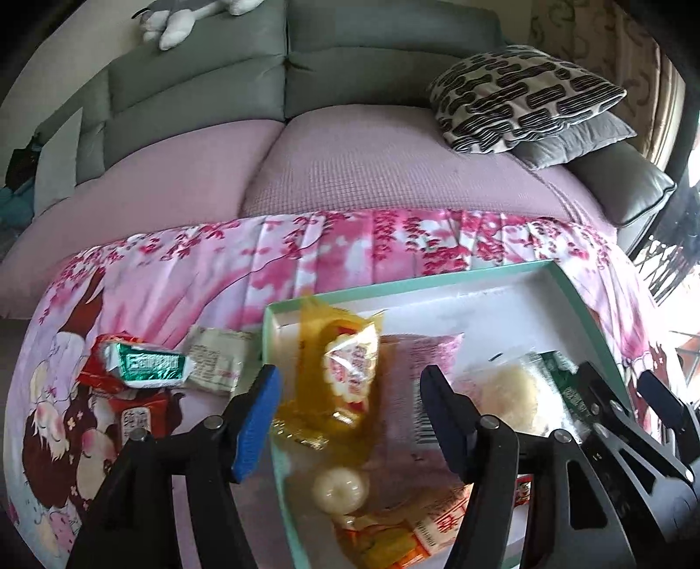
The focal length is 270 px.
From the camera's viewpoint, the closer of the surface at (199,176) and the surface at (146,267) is the surface at (146,267).
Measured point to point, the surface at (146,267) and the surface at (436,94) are 627 millimetres apart.
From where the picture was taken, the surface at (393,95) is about 612 millimetres away.
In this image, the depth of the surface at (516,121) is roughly 331 millimetres.
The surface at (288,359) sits 198 millimetres from the camera.
